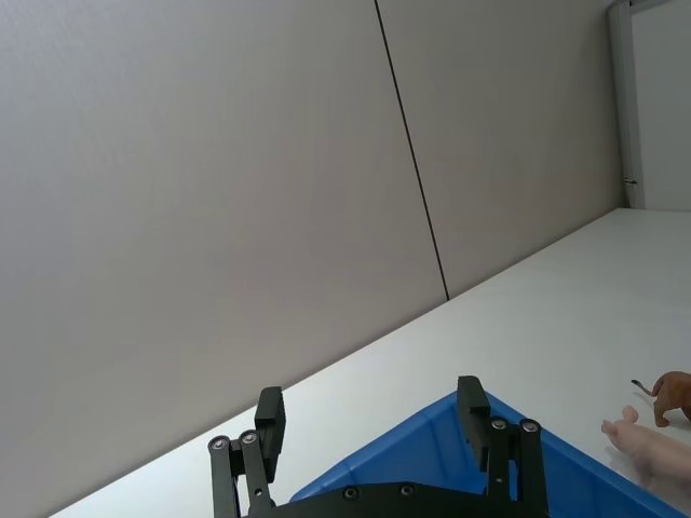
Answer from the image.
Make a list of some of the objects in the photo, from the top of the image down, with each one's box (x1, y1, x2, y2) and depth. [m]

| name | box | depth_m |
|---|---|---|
| blue plastic bin | [292, 393, 683, 518] | 0.332 |
| pink pig figurine | [601, 406, 691, 489] | 0.282 |

